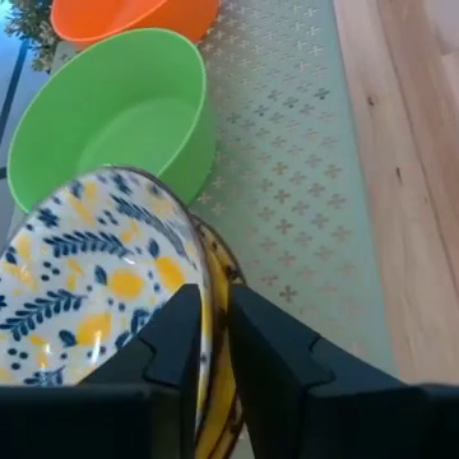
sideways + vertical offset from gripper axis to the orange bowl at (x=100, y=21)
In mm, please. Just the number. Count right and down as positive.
-66, -98

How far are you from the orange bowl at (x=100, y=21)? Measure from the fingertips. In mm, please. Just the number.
260

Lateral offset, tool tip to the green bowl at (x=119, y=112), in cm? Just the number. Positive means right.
-4.8

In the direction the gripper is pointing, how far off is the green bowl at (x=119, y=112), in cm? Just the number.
17.7

